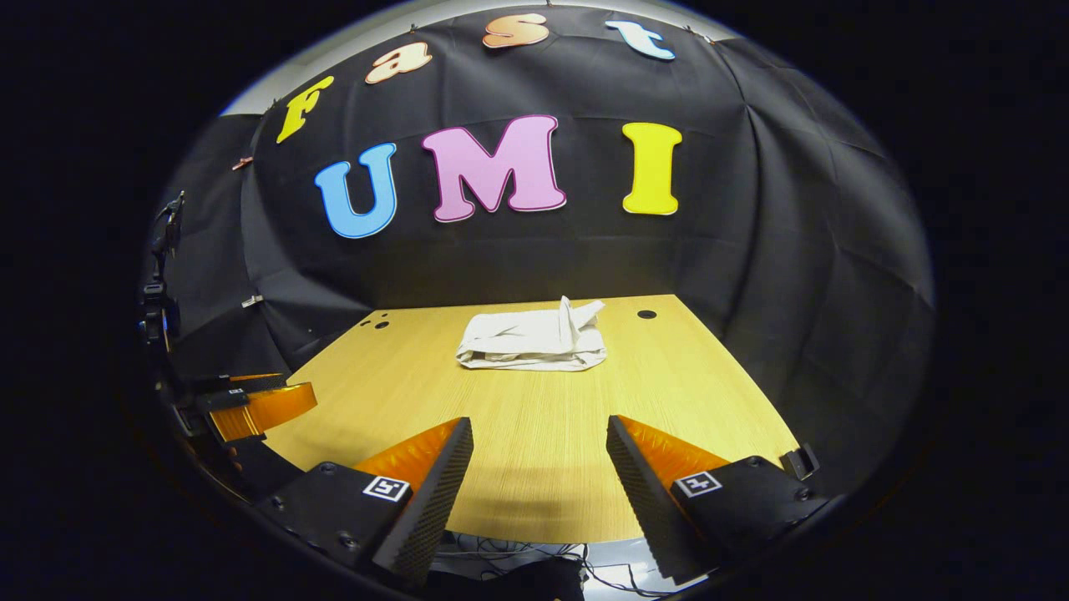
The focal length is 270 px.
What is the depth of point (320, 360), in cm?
62.5
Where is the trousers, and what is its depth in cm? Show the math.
Location: (535, 340)
Edges: (463, 334), (600, 334)
Span in pixels = 600 - 463 = 137 px
Real span: about 31.6 cm
Depth = focal length * real span / span in pixels = 270 * 31.6 / 137 = 62.3 cm
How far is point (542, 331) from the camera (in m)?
0.587
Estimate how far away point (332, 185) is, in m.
0.565
